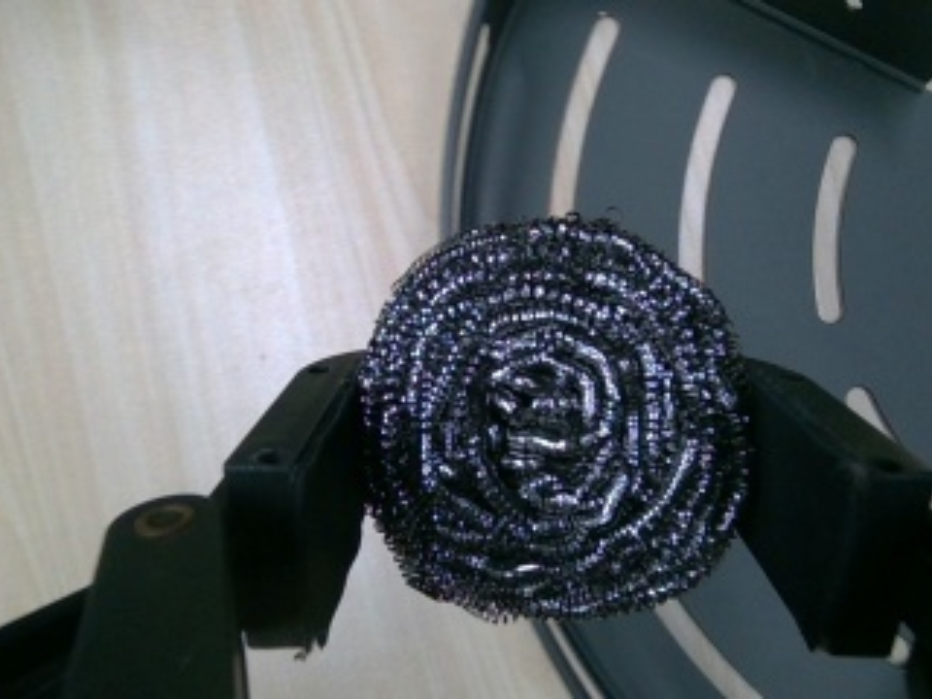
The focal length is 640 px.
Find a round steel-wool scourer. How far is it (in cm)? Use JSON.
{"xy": [549, 371], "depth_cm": 8.1}
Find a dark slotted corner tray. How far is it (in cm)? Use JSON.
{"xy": [828, 65], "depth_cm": 19.3}
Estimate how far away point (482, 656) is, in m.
0.199
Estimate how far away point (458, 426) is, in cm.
8.2
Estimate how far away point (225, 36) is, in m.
0.208
